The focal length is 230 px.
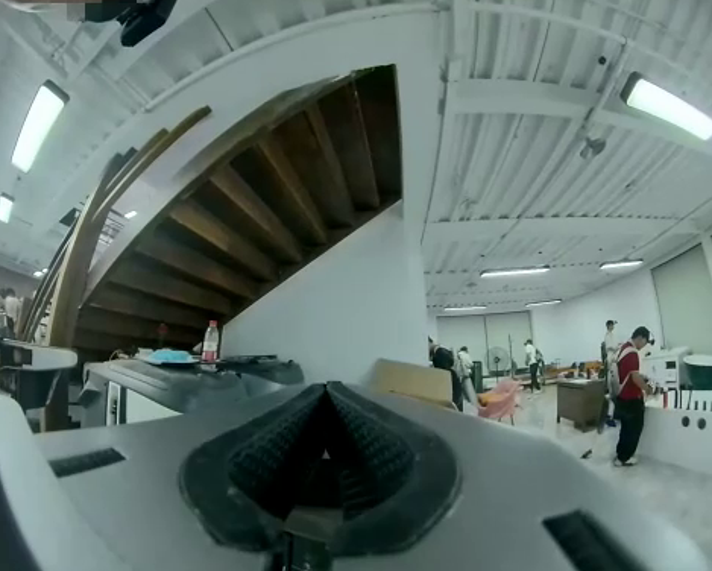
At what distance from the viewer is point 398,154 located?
150.9 centimetres

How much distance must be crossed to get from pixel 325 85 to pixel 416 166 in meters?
0.818

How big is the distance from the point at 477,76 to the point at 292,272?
1948mm

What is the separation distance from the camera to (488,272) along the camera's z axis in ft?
11.157

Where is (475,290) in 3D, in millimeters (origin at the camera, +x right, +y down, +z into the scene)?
(2155, 111, 3962)

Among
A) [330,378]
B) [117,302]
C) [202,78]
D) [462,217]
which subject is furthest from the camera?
[462,217]

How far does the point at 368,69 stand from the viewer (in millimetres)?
816

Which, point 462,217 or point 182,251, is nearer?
point 182,251

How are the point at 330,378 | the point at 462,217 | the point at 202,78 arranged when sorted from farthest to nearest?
1. the point at 462,217
2. the point at 330,378
3. the point at 202,78

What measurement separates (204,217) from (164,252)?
1.009 feet

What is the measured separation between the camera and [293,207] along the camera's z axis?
1.404 meters

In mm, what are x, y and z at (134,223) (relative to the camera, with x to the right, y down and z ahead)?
(-1101, -297, 820)

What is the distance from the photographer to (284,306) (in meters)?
1.907

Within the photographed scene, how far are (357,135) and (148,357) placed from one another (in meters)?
1.574

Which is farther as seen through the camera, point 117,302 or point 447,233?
point 447,233

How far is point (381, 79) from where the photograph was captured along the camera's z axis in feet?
3.126

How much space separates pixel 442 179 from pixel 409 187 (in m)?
0.253

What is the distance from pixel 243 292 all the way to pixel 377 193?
1.359 m

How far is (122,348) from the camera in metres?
1.197

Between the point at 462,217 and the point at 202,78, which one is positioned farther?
the point at 462,217

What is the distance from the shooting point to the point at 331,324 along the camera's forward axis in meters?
1.852

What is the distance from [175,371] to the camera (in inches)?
26.67

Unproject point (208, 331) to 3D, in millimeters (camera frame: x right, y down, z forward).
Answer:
(-673, 224, 928)
